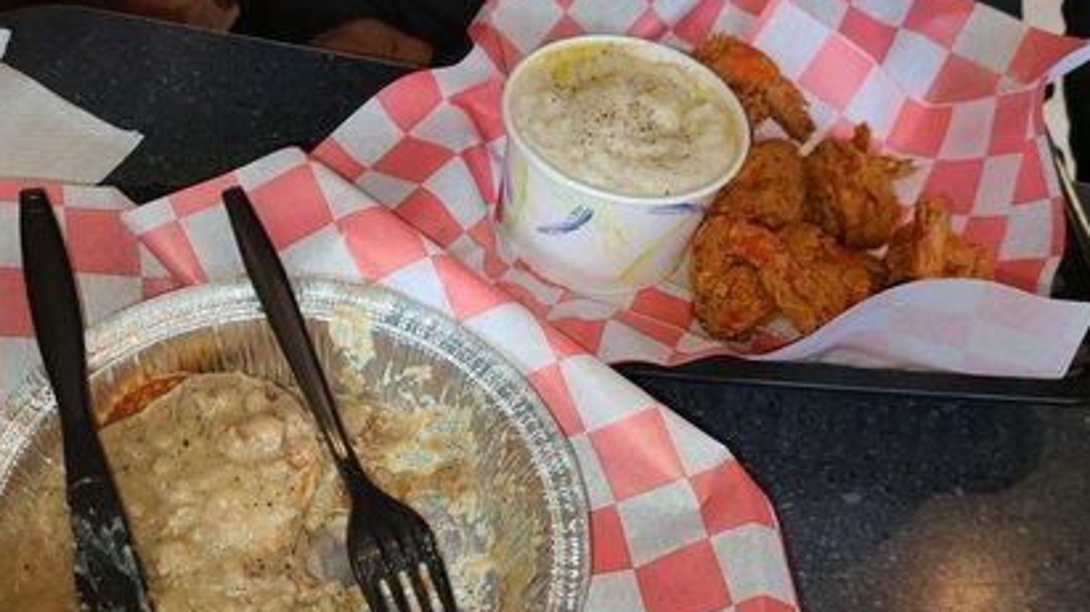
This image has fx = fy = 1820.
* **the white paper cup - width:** 93 mm
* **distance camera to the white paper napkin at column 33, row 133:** 734 mm
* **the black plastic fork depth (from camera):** 586 mm
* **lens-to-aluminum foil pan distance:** 622 mm
